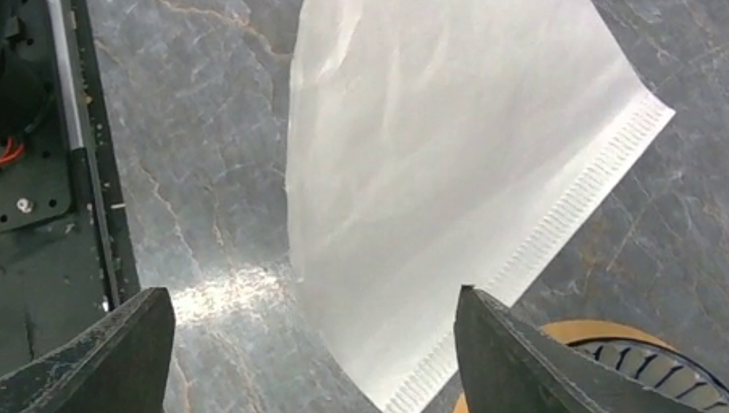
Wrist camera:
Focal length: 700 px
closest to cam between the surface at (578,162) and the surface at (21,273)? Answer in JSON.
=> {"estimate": "surface at (578,162)"}
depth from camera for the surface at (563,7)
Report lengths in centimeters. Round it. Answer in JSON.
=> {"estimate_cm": 17}
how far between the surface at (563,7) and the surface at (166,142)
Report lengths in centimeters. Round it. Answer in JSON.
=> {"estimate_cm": 40}
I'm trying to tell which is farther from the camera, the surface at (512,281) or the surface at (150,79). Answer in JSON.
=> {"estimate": "surface at (150,79)"}
